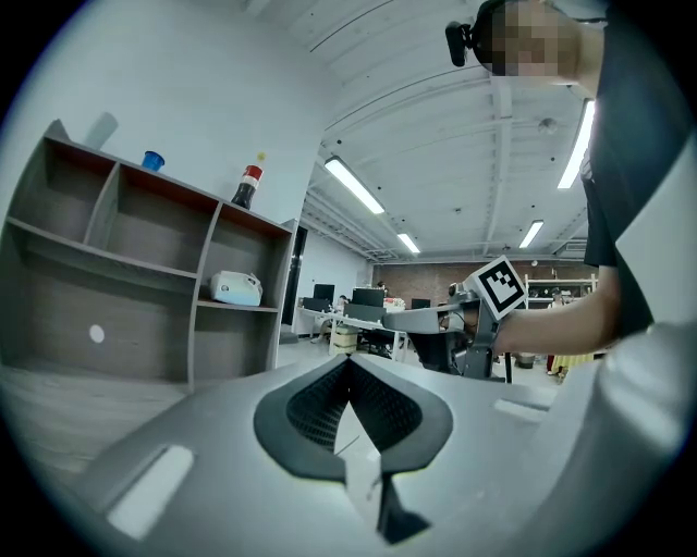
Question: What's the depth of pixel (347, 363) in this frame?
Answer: ~0.098 metres.

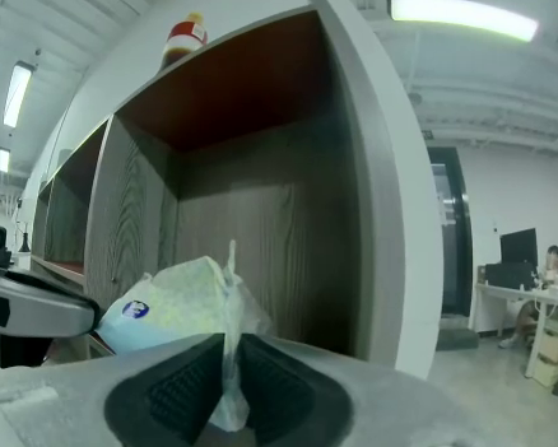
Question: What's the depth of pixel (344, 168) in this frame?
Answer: ~0.204 metres.

